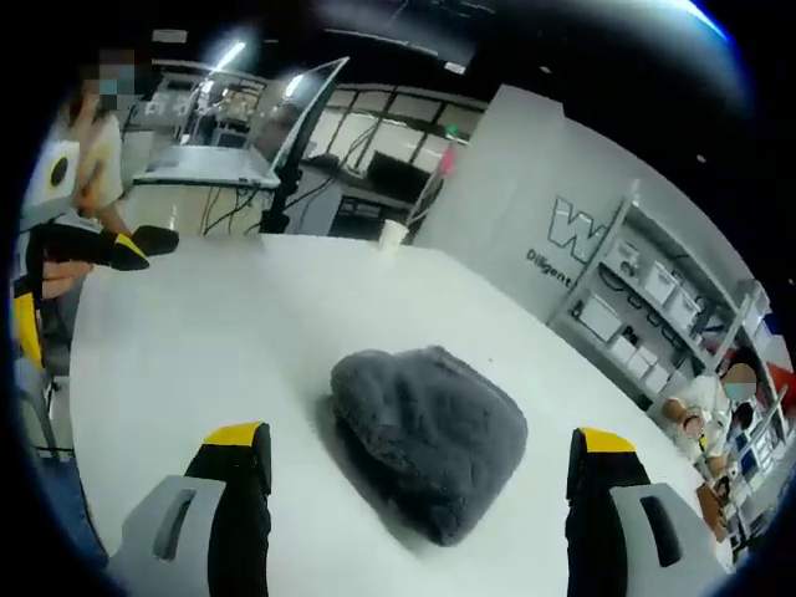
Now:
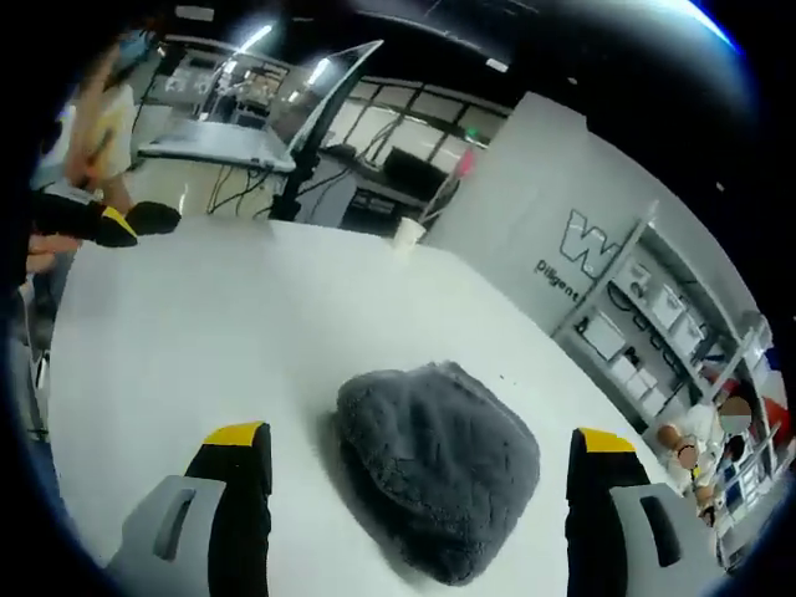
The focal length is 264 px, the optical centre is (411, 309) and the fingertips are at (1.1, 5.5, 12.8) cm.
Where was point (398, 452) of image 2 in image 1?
[384, 420]
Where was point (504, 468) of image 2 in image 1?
[483, 431]
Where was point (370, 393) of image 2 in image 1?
[358, 371]
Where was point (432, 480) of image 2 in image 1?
[415, 443]
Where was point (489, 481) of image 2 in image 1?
[468, 443]
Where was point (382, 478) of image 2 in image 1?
[371, 442]
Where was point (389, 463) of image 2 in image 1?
[377, 429]
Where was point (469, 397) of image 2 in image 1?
[451, 374]
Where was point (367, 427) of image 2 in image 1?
[356, 401]
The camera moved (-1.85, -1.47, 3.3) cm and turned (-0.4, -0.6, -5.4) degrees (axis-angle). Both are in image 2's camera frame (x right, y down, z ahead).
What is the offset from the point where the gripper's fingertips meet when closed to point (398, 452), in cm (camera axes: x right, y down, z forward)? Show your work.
Same point in image 1: (384, 420)
Lens distortion: too large to triangulate
Depth by eye ~ 16.4 cm
Right of the camera ~ -0.9 cm
Down from the camera ~ 9.9 cm
Offset = (right, down, depth) - fingertips = (-0.9, 9.9, 16.4) - (1.1, 5.5, 12.8) = (-2.0, 4.4, 3.6) cm
Between the fingers? no
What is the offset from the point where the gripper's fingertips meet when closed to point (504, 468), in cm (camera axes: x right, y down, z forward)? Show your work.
Same point in image 1: (483, 431)
Lens distortion: too large to triangulate
Depth by eye ~ 17.4 cm
Right of the camera ~ 7.5 cm
Down from the camera ~ 12.7 cm
Offset = (right, down, depth) - fingertips = (7.5, 12.7, 17.4) - (1.1, 5.5, 12.8) = (6.4, 7.2, 4.6) cm
Between the fingers? no
